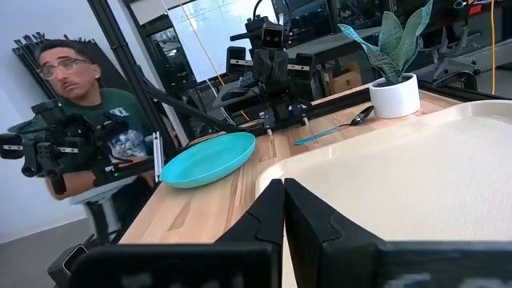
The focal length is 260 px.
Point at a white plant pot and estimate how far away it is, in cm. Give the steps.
Pixel: (395, 99)
Edges: (393, 85), (399, 117)
Size in pixels = √((399 − 393)² + (117 − 85)²) = 33 px
True size ≈ 7.2 cm
Depth = focal length × true size ÷ size in pixels = 260 × 7.2 ÷ 33 = 56.7 cm
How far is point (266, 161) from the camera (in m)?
0.58
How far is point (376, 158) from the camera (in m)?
0.44
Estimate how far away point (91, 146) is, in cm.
79.0
